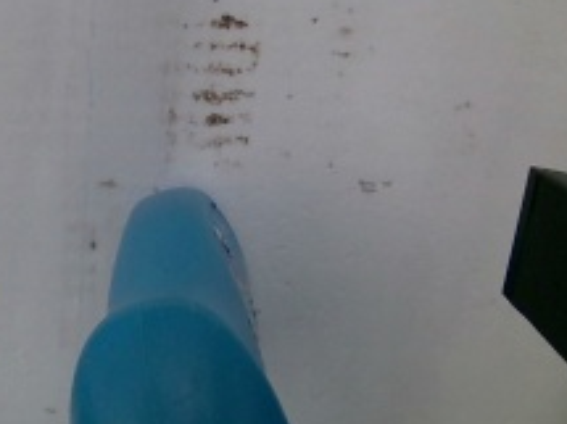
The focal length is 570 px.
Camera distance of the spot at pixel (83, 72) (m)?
0.249
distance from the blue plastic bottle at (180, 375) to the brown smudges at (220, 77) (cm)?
16.8
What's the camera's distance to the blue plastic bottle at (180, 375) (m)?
0.124
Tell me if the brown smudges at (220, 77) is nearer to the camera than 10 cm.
nope
